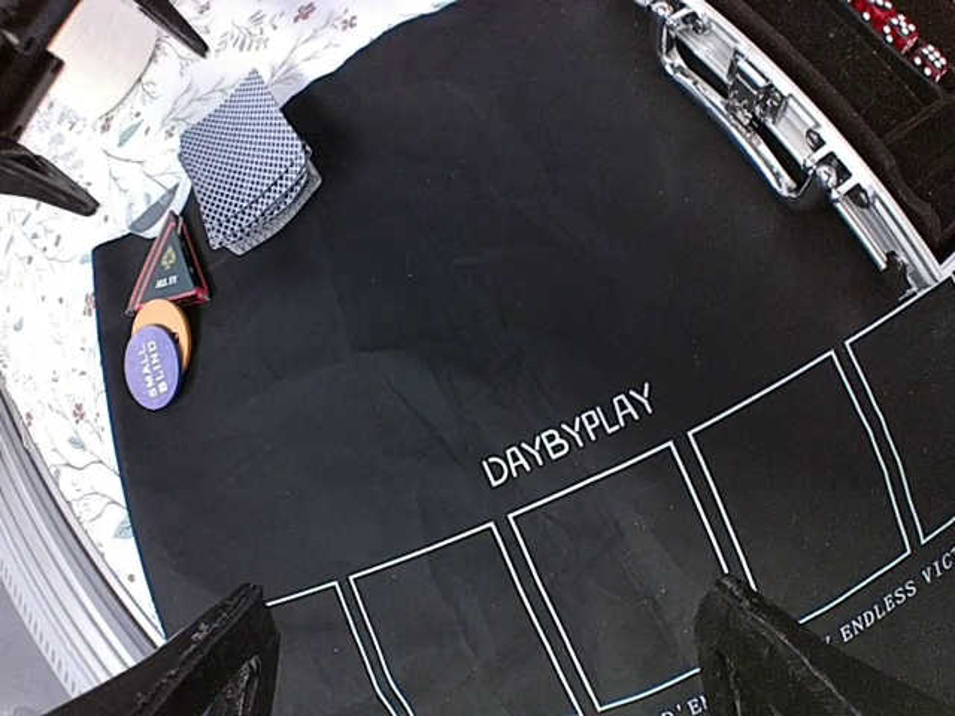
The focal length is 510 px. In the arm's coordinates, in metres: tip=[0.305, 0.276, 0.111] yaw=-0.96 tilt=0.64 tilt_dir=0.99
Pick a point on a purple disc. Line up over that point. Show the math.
Purple disc: pixel (154, 372)
Going straight down, the gripper lands at: (554, 525)
Gap right in the picture ≈ -0.210 m
Gap up in the picture ≈ 0.068 m
Picture right, in the arm's axes = (cos(yaw), sin(yaw)) = (cos(-0.96), sin(-0.96)) = (0.574, -0.819)
Picture up, in the arm's axes = (-sin(yaw), cos(yaw)) = (0.819, 0.574)
Move = gap right * picture right + gap up * picture up = -0.210 * (0.574, -0.819) + 0.068 * (0.819, 0.574) = (-0.065, 0.211) m
New position = tip + move = (0.305, 0.276) + (-0.065, 0.211) = (0.240, 0.487) m
Distance to move = sqrt((-0.065)^2 + 0.211^2) = 0.221 m
Already lined up (within 0.02 m)? 0.221 >= 0.02, so no
